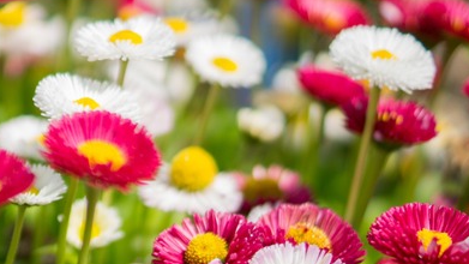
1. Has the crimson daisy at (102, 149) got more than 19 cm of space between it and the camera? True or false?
True.
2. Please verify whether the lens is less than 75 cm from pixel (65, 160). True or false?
True.
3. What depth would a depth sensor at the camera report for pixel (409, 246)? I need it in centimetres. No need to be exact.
Around 42 cm.
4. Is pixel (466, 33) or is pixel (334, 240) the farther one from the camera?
Pixel (466, 33).
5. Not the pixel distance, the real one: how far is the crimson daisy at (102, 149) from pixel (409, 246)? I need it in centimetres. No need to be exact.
Around 10 cm.
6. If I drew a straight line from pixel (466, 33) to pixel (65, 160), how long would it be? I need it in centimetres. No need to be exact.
Around 25 cm.
